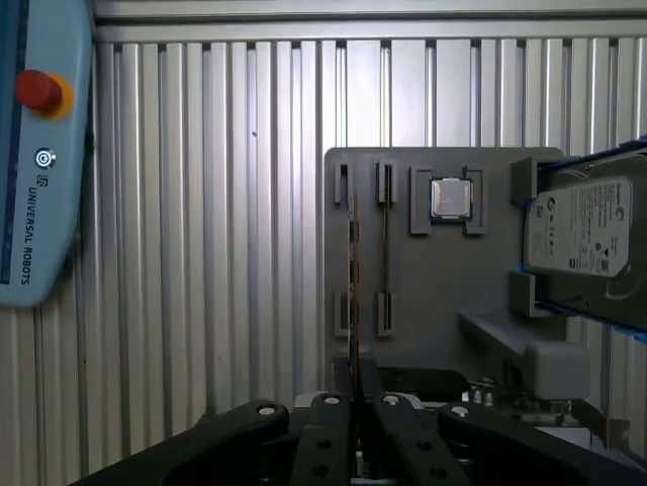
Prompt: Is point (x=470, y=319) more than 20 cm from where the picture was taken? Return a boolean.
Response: True

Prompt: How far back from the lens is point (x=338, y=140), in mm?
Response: ~349 mm.

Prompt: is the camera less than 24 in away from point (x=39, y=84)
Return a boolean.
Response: True

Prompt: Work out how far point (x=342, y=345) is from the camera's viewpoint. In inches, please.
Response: ~13.7 in.

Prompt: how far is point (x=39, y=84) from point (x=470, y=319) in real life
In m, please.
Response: ~0.378 m.

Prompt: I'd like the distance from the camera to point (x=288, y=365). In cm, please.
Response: ~35.7 cm.

